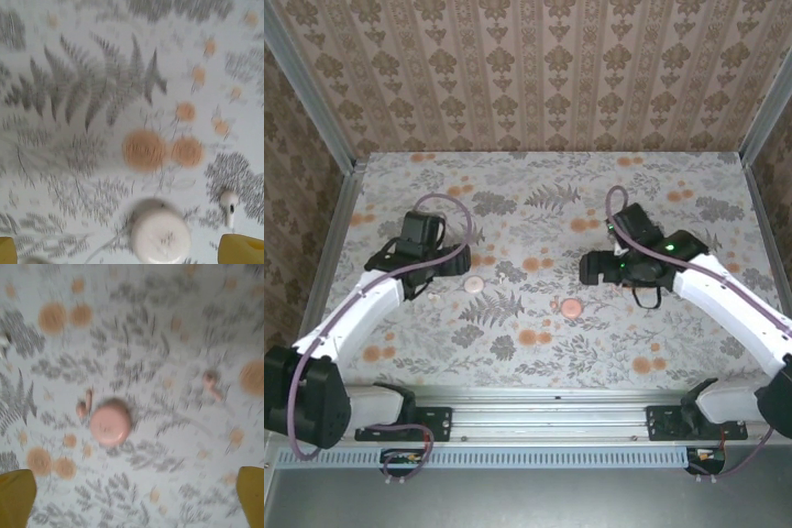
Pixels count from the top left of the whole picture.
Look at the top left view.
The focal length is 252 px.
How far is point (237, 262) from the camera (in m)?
0.083
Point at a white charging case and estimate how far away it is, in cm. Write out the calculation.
Pixel: (161, 237)
Opposite edges: (134, 252), (186, 224)
Apparent size = √((186 − 134)² + (252 − 224)²) = 59 px
Physical size ≈ 4.8 cm
Depth = focal length × physical size ÷ apparent size = 252 × 4.8 ÷ 59 = 20.5 cm
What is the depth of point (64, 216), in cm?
21.6
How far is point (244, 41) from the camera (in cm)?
26.6
